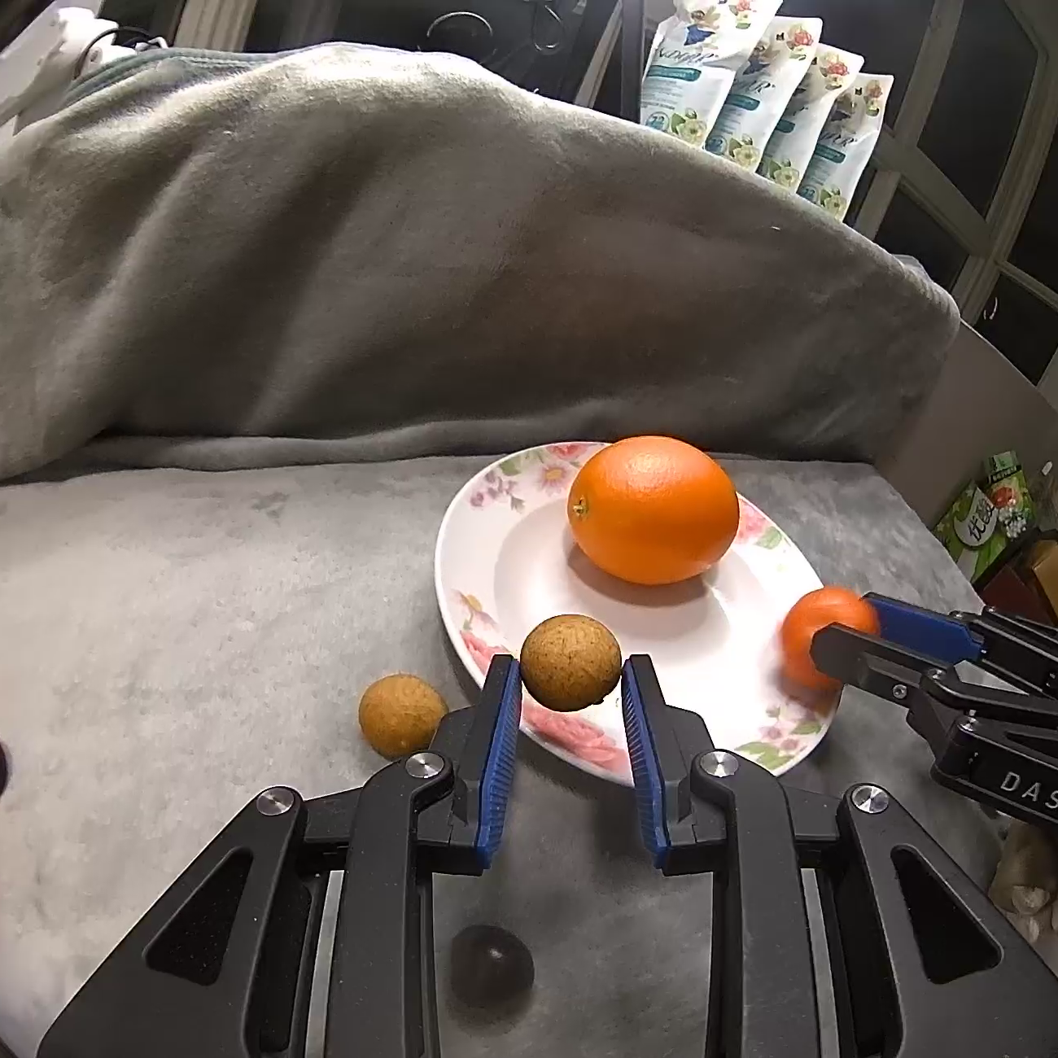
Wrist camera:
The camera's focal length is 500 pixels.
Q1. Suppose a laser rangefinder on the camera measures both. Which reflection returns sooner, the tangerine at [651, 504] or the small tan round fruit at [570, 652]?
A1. the small tan round fruit

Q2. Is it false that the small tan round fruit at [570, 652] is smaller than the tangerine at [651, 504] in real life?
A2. no

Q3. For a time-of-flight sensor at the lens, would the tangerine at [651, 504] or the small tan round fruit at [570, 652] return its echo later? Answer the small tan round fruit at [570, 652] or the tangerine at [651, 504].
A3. the tangerine

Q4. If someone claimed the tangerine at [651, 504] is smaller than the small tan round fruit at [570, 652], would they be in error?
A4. yes

